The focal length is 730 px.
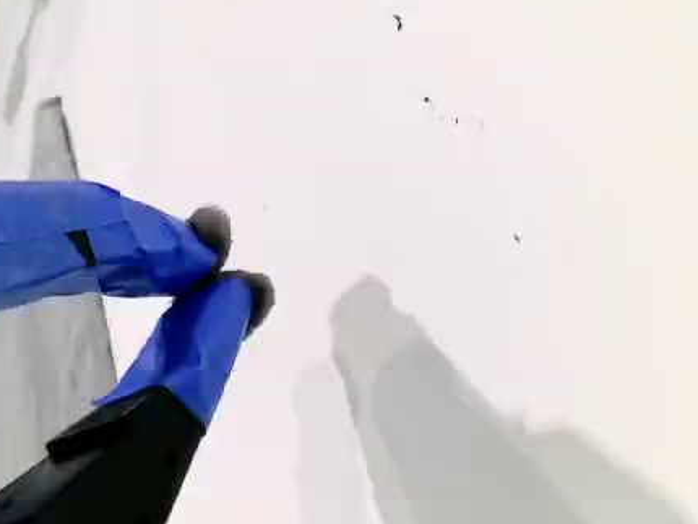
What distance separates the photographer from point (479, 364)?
0.421 ft

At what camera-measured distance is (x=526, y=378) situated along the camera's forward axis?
12.1 cm

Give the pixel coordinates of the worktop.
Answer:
[551, 68]

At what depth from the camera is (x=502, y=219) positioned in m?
0.13

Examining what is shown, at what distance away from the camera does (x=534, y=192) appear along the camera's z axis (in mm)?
123

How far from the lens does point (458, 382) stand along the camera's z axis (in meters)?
0.13

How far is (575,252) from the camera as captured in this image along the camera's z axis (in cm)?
11.6

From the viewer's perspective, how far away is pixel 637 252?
0.11 m
